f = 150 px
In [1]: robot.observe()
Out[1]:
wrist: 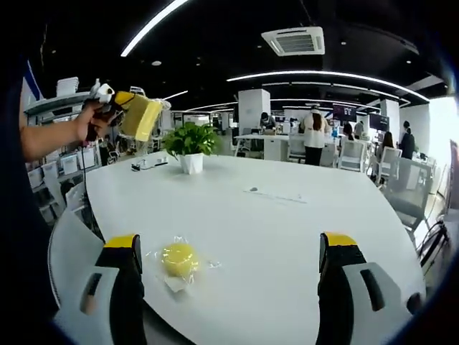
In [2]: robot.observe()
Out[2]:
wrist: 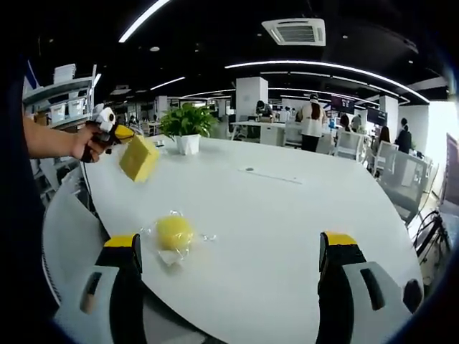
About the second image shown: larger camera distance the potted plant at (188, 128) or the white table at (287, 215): the potted plant
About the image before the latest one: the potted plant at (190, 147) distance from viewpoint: 85.9 centimetres
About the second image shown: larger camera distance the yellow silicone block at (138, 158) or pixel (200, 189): pixel (200, 189)
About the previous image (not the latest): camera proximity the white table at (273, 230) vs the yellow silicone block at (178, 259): the yellow silicone block
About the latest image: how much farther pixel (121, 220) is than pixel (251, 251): 5.6 centimetres
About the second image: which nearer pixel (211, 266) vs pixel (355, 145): pixel (211, 266)
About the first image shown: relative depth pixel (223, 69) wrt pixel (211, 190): 268.7 centimetres
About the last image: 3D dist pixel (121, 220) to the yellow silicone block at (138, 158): 22.3 centimetres
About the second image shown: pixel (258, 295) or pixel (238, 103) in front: pixel (258, 295)
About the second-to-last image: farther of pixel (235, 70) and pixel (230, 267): pixel (235, 70)
